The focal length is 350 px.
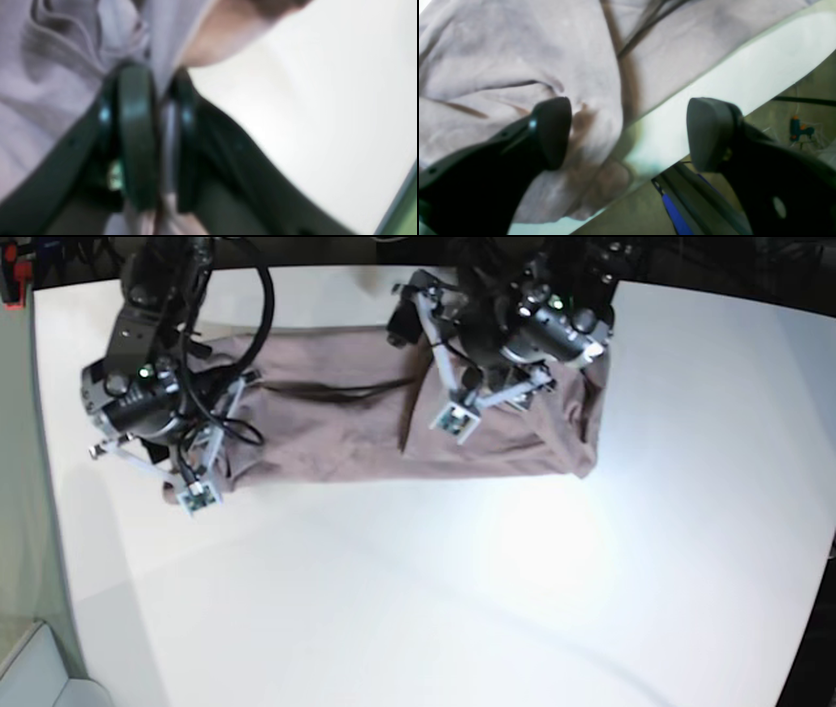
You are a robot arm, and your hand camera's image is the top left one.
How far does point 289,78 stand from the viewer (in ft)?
0.661

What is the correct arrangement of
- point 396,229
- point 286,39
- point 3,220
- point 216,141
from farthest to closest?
point 396,229
point 286,39
point 216,141
point 3,220

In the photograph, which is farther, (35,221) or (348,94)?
(348,94)

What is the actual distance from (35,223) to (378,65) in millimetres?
219

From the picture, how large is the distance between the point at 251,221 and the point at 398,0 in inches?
7.73

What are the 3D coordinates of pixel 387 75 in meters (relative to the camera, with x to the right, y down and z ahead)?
(0.108, -0.026, 0.230)

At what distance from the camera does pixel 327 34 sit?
0.662 ft

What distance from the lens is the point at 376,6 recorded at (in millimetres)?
209

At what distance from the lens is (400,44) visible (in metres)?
0.226

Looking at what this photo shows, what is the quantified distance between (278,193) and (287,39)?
138 mm

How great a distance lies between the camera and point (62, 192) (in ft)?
0.213

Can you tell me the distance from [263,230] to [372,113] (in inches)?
7.75

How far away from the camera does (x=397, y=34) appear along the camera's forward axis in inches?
8.74

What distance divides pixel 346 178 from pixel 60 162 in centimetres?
21.6

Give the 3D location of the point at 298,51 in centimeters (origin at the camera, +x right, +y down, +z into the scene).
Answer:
(4.8, -3.6, 19.8)

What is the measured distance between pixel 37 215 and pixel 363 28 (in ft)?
0.668

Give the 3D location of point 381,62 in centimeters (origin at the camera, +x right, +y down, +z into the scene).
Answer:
(10.2, -3.3, 22.4)

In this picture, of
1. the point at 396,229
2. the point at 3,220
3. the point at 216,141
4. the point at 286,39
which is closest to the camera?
the point at 3,220

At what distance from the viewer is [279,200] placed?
0.225 feet

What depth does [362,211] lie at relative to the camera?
26.6cm

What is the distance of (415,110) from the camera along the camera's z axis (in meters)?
0.251

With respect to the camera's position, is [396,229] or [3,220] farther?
[396,229]

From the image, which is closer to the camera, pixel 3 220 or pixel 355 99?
pixel 3 220
